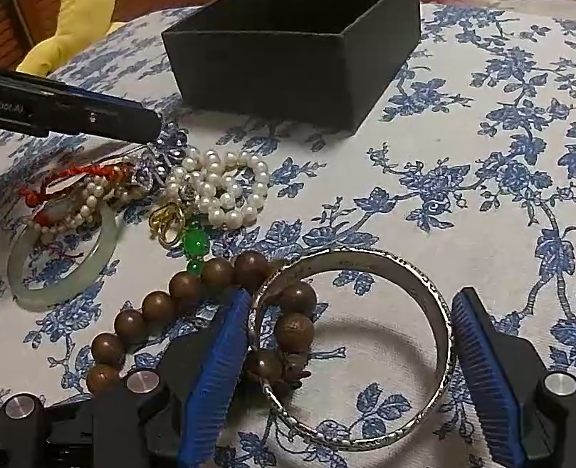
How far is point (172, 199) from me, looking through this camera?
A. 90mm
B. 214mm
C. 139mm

B

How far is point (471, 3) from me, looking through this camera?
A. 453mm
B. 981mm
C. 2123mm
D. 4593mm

B

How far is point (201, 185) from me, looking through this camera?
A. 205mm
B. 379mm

A

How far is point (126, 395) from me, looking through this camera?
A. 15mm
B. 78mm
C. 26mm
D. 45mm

B

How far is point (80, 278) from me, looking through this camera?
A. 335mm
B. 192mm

B

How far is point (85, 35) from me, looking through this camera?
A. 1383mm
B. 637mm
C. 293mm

B

